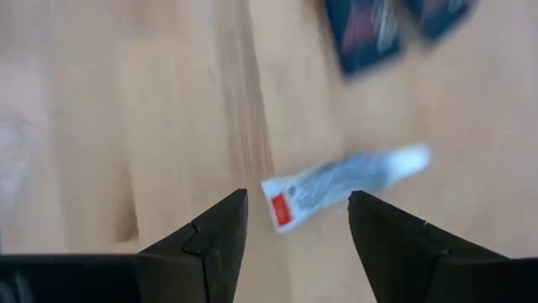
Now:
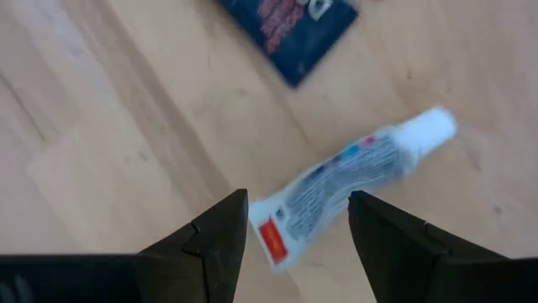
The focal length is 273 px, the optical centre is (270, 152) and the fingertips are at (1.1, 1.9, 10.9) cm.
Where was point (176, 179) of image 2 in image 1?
[231, 122]
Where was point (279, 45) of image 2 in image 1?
[351, 51]
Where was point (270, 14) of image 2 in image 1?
[353, 27]
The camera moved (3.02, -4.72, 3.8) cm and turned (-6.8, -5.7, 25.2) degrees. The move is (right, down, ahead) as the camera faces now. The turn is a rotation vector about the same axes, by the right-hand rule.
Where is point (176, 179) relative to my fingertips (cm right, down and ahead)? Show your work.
In image 1: (231, 122)
Lens distortion: small
Without the rotation = (231, 122) rotated by (6.8, 5.7, -25.2) degrees = (241, 104)
Disparity in y = 104 - 179 = -75 px
Pixels from centre = 104 - 152 = -48 px
Depth = (focal length * move down - pixels from centre * move ahead) / disparity = (273 * (-4.72) - (-48) * 3.8) / (-75) = (-1288.56 - (-182.4)) / (-75) = -1106.16 / (-75) = 14.7 cm
Right of the camera = (x - centre x) * depth / focal length = (176 - 270) * 14.7 / 273 = -5.1 cm
Down from the camera = (y - centre y) * depth / focal length = (179 - 152) * 14.7 / 273 = 1.5 cm
From the fingertips = (right, down, depth) - fingertips = (-5.1, 1.5, 14.7) - (1.1, 1.9, 10.9) = (-6.2, -0.4, 3.8) cm
Between the fingers? no
